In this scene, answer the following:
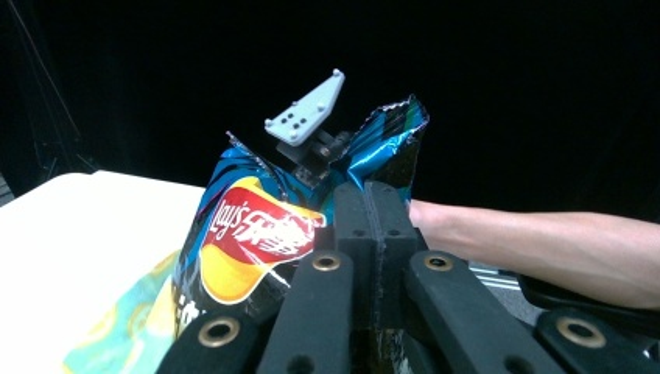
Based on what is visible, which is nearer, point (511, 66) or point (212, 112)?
point (511, 66)

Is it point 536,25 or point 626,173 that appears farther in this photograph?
point 626,173

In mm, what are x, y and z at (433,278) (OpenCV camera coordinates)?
(21, 18, 69)

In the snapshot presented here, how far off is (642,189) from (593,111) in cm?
38.1

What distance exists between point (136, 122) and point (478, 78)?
50.81 inches

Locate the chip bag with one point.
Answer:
(257, 234)

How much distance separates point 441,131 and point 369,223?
1.219 m

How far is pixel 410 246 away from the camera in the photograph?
84 millimetres

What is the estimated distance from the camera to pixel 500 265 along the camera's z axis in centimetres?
34.3

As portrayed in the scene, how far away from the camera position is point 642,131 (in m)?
1.127

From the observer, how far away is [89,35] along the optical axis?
1.173 metres

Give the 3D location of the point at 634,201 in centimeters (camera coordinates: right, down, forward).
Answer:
(113.9, 5.5, 125.6)

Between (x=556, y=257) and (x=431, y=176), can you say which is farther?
(x=431, y=176)

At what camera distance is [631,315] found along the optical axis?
322 millimetres

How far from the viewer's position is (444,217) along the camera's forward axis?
33.6 cm

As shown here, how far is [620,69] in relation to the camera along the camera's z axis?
1.043 m

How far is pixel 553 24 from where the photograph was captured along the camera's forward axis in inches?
39.59

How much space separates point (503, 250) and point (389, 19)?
92.7 centimetres
